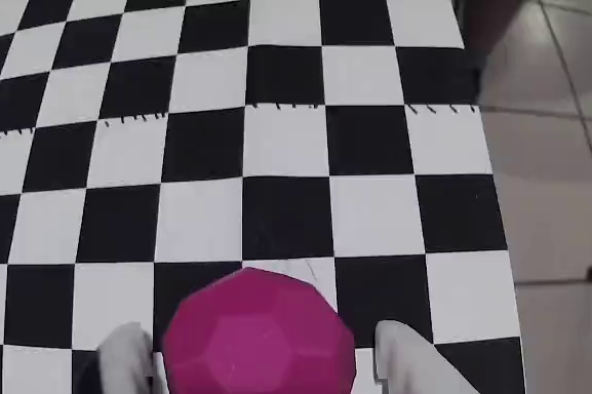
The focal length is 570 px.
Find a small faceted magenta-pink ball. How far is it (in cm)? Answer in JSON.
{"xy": [260, 351], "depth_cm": 8.2}
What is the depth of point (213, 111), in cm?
13.5
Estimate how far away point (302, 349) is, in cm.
8.4
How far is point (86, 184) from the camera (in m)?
0.126
